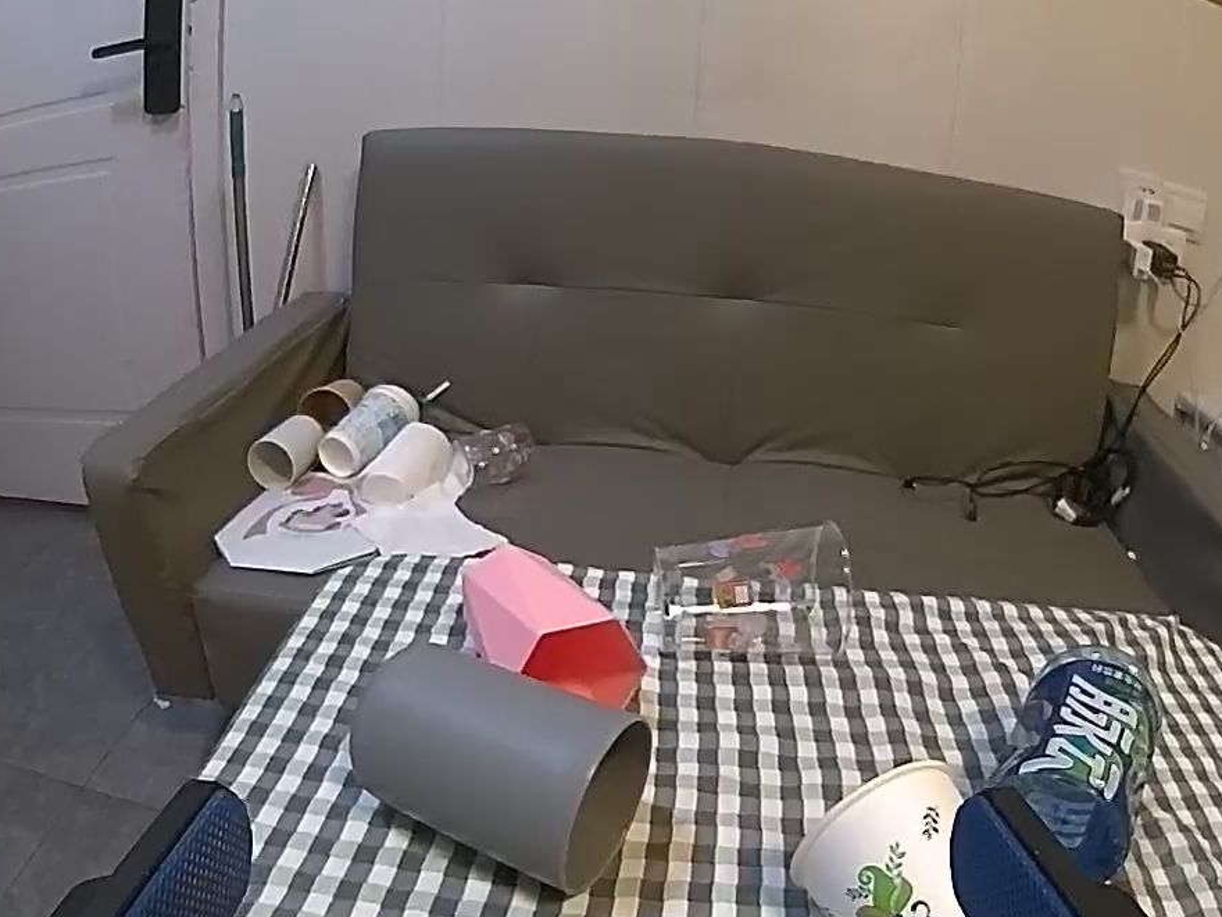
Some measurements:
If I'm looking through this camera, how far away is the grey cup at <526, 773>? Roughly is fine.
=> 28 cm
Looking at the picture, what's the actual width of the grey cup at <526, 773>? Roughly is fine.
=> 6 cm
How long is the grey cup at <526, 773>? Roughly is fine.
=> 12 cm
